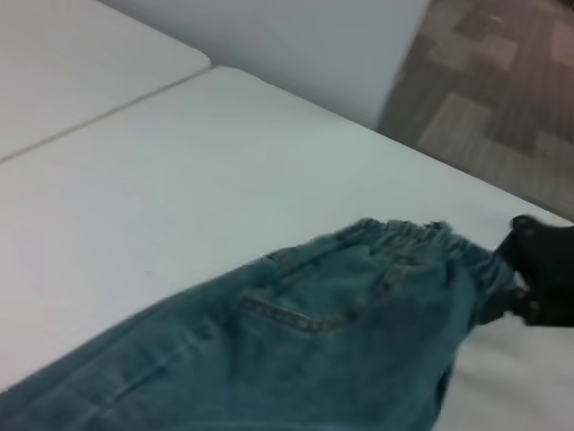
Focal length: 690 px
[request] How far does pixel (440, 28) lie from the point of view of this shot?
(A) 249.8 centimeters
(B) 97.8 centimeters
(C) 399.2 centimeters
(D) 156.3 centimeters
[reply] (C)
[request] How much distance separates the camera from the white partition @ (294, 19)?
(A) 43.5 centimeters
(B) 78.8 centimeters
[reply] (B)
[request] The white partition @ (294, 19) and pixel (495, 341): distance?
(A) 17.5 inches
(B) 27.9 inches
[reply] (A)
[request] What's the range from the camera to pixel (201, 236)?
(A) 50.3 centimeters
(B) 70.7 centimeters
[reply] (A)
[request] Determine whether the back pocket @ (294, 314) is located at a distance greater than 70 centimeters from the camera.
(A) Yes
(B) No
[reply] (B)
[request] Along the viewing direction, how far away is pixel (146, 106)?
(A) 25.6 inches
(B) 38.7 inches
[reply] (A)
